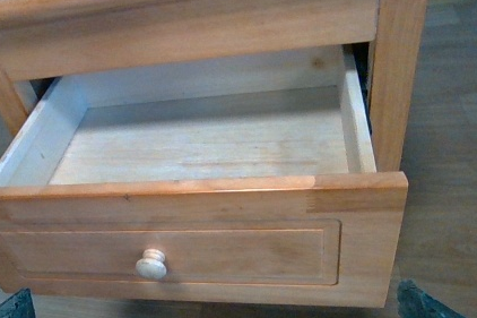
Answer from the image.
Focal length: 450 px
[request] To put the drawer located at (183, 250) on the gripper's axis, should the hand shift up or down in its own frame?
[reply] down
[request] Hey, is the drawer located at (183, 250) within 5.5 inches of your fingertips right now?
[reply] no
